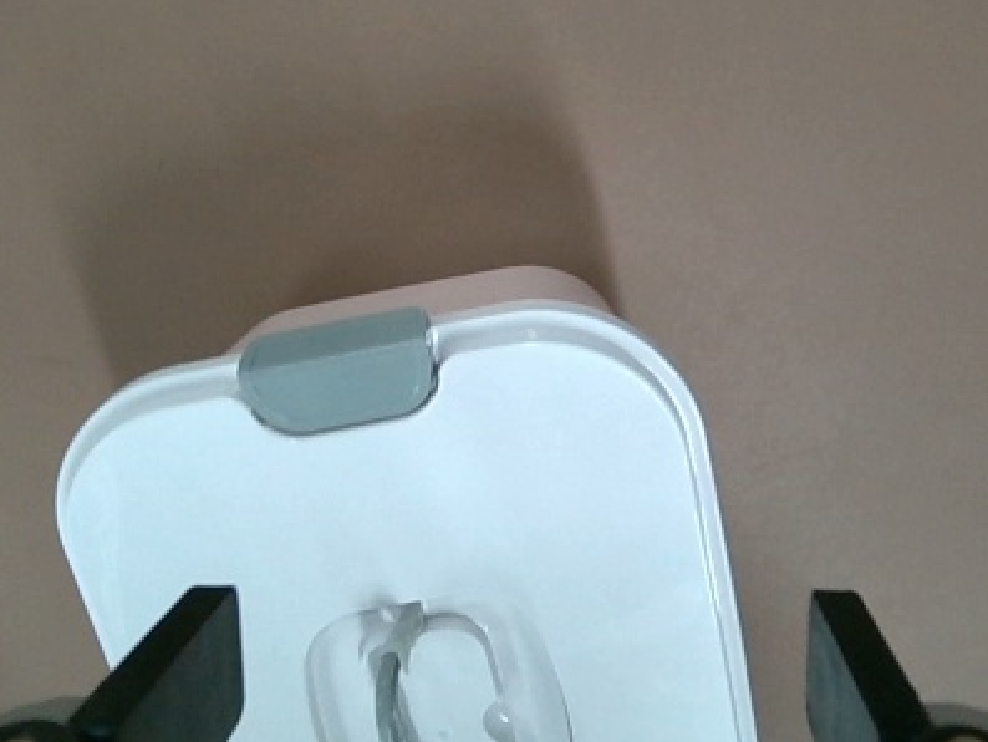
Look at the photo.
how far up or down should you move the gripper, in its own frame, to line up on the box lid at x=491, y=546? down by 5.1cm
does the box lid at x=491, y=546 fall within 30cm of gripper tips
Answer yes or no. yes
